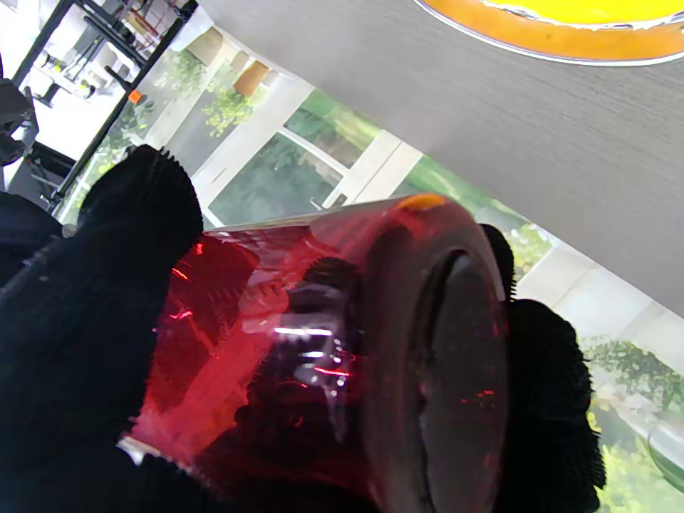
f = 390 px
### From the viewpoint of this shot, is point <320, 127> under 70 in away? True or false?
True

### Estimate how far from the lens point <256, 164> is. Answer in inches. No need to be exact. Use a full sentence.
Point <256, 164> lies at roughly 29 in from the camera.

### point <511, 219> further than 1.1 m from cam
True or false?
False

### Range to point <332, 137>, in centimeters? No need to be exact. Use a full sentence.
The distance between the lens and point <332, 137> is 67 cm.

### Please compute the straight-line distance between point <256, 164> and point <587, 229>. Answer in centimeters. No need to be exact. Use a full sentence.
Measured point to point, point <256, 164> and point <587, 229> are 53 cm apart.

